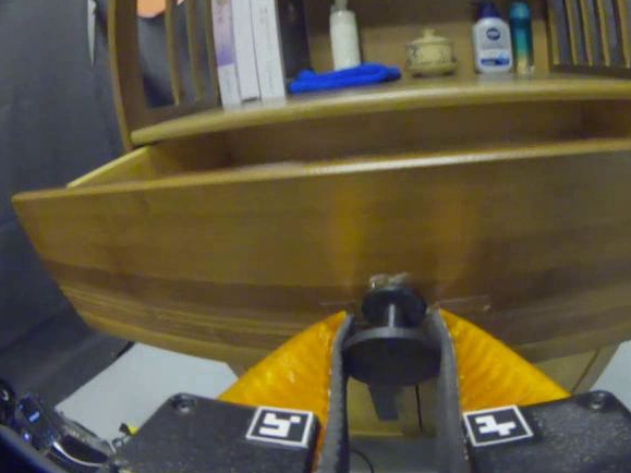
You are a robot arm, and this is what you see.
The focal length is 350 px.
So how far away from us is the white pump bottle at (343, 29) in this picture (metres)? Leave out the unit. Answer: 0.448
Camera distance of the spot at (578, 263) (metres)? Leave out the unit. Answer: 0.122
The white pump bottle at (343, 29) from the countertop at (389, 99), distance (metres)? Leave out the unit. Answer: 0.332
